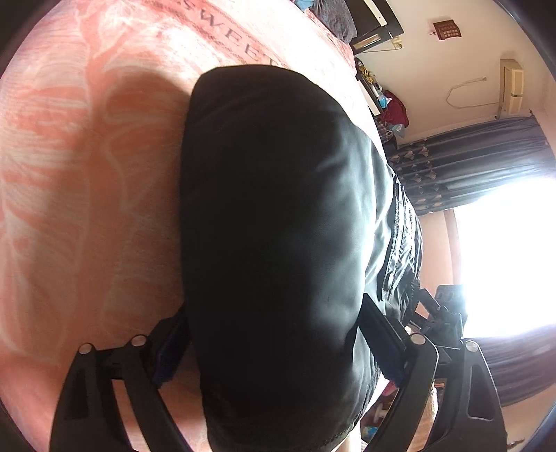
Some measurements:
### Which of the spot at (141, 197) and the spot at (205, 240) is the camera farther from? Use a full sentence.
Out of the spot at (141, 197) and the spot at (205, 240), the one further from the camera is the spot at (141, 197).

### the camera and the spot at (344, 302) less than 50 mm apart?
no

### camera to the spot at (360, 63) distance pls
Use a full sentence.
Measured from the camera, the spot at (360, 63) is 1226 mm away.

